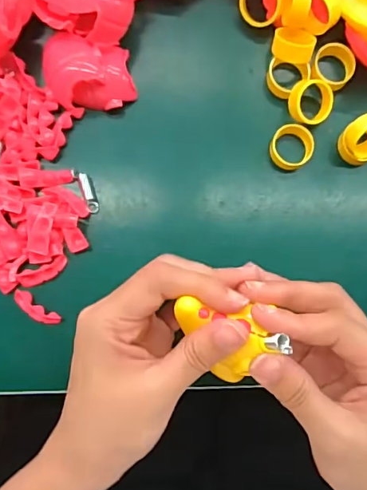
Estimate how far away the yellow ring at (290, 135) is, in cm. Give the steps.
Endpoints: (290, 123), (290, 172)
Physical size ≈ 3.0 cm
Size in pixels = 172 - 123 = 49 px
Focal length ≈ 460 px
Distance = focal length × physical size / size in pixels = 460 × 3.0 / 49 = 28.2 cm
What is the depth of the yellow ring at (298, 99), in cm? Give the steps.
Endpoints: (310, 78), (310, 126)
Physical size ≈ 2.9 cm
Size in pixels = 126 - 78 = 48 px
Distance = focal length × physical size / size in pixels = 460 × 2.9 / 48 = 27.8 cm
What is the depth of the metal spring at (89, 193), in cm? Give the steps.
Endpoints: (81, 172), (95, 214)
Physical size ≈ 2.6 cm
Size in pixels = √((95 - 81)² + (214 - 172)²) = 44 px
Distance = focal length × physical size / size in pixels = 460 × 2.6 / 44 = 27.2 cm
